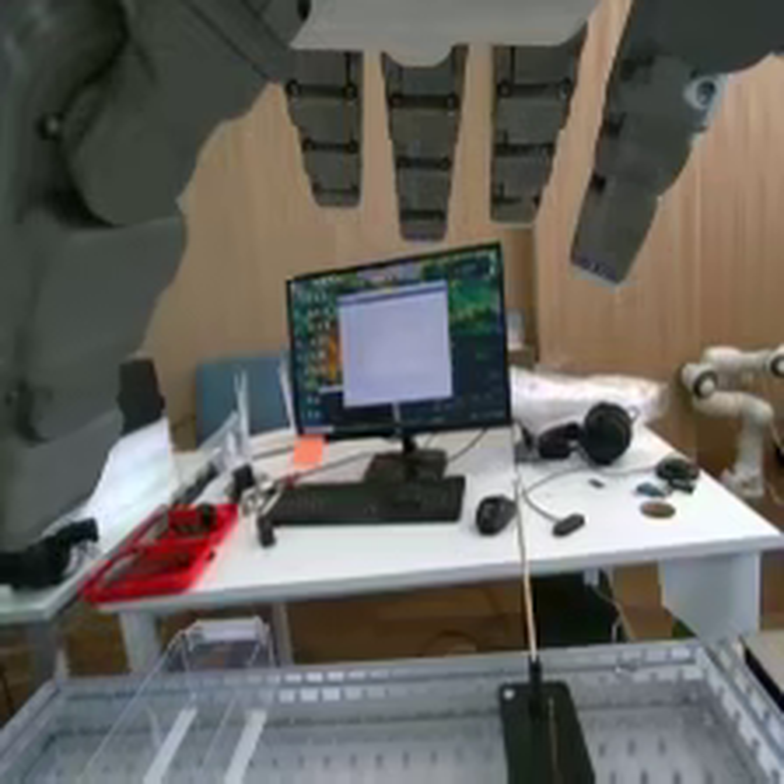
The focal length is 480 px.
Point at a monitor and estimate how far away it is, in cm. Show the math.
Position in the image: (404, 348)
Edge pixels: (290, 349), (507, 337)
Size in pixels = √((507 - 290)² + (349 - 337)²) = 217 px
True size ≈ 54.7 cm
Distance = focal length · true size / size in pixels = 480 · 54.7 / 217 = 121.0 cm
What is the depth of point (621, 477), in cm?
102.1
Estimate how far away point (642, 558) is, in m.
0.796
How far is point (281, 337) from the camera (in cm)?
288.6
